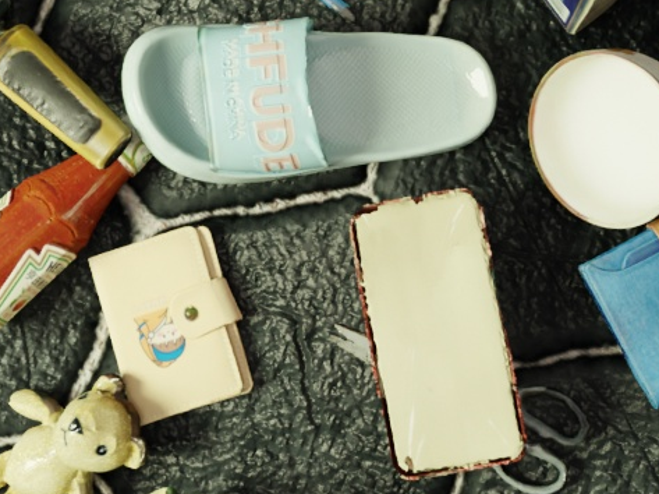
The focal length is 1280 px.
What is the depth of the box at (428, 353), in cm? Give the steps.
Endpoints: (410, 197), (463, 472)
Actual size ≈ 17.4 cm
Apparent size = √((463 - 410)² + (472 - 197)²) = 280 px
Distance = focal length · actual size / apparent size = 1280 · 17.4 / 280 = 79.5 cm
